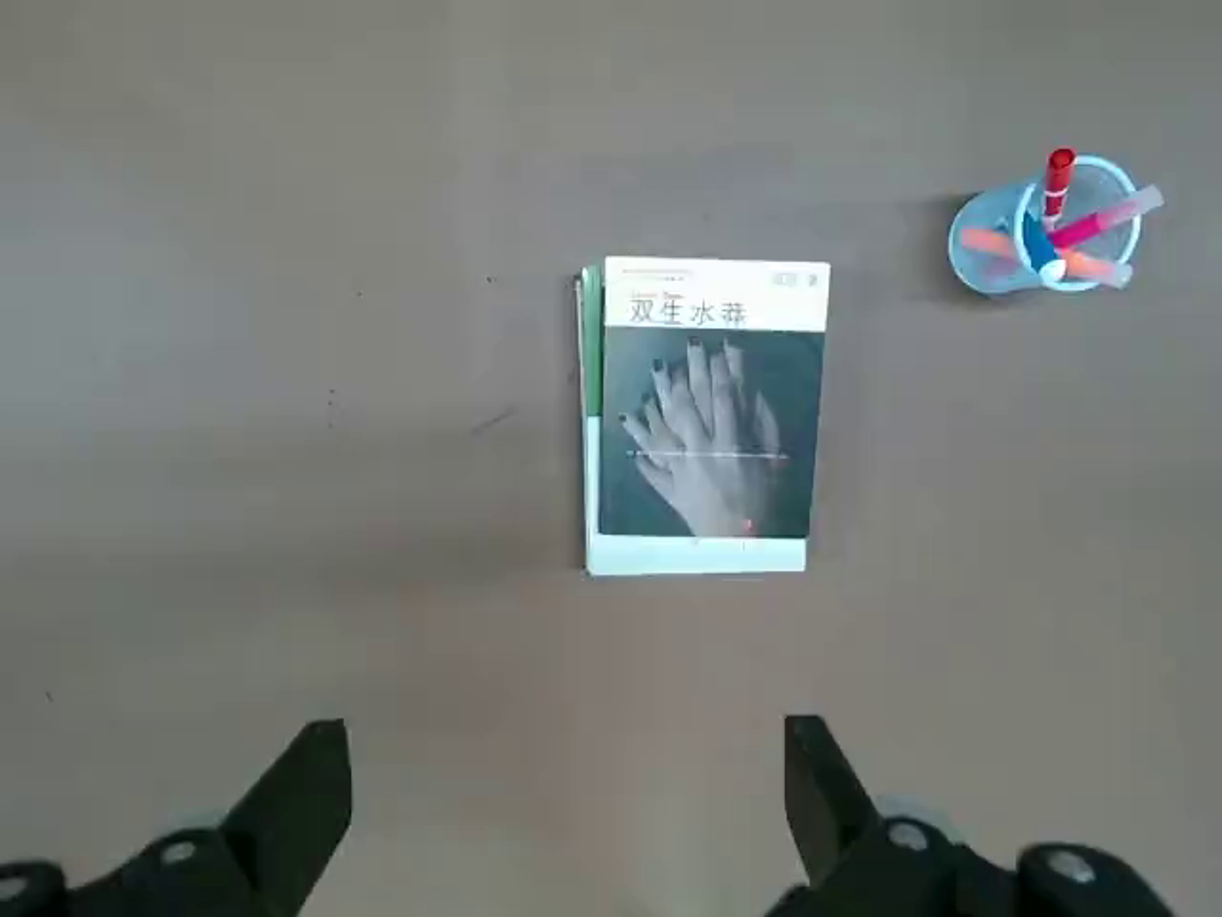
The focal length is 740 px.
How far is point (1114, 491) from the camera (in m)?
0.641
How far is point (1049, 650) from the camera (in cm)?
66.2
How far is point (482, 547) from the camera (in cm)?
62.6
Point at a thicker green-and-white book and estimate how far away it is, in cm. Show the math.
Pixel: (590, 430)
Edges: (702, 258), (702, 574)
Span in the image = 574 - 258 = 316 px
True span ≈ 24.5 cm
Depth = focal length * true span / span in the image = 740 * 24.5 / 316 = 57.4 cm
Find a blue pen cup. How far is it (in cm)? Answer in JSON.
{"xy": [1045, 234], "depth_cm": 53.2}
